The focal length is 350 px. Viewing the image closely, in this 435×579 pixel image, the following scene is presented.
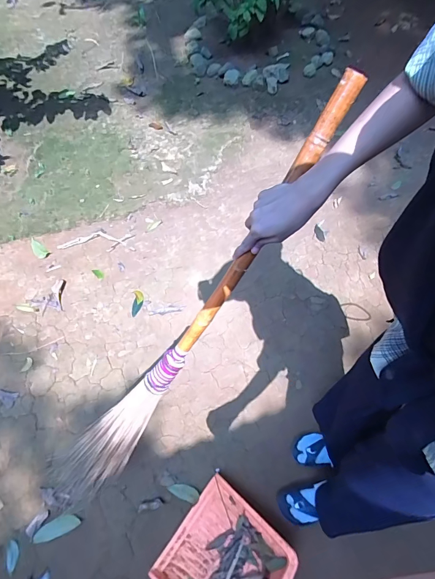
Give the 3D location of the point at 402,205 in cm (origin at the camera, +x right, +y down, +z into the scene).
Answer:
(87.2, -39.8, 166.3)

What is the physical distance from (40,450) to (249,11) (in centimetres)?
216.3

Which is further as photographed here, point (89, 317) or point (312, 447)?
point (89, 317)

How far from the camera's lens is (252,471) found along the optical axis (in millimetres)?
1110

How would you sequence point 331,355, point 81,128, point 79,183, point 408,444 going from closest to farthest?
point 408,444
point 331,355
point 79,183
point 81,128

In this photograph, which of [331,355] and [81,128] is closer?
[331,355]

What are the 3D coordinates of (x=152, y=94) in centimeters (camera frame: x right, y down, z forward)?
(-39.2, -117.1, 211.5)

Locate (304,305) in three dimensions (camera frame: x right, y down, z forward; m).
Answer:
(0.348, 0.065, 1.414)

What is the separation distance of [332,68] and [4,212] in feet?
6.483

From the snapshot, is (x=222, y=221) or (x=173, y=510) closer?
(x=173, y=510)

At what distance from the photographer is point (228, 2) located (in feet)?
6.339

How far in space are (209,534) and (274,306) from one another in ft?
2.588

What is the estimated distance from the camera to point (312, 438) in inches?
44.18

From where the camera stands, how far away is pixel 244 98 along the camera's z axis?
1.983 metres

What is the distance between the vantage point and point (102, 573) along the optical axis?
0.987 meters

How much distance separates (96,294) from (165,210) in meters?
0.509

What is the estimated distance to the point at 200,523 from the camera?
1.016 meters

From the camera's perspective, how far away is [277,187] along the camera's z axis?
19.07 inches

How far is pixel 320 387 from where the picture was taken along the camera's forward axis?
1.237 m

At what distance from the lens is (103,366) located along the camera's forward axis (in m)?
1.288

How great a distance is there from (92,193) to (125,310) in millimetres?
660

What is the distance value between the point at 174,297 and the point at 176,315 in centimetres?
8.2

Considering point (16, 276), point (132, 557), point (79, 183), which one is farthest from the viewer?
point (79, 183)
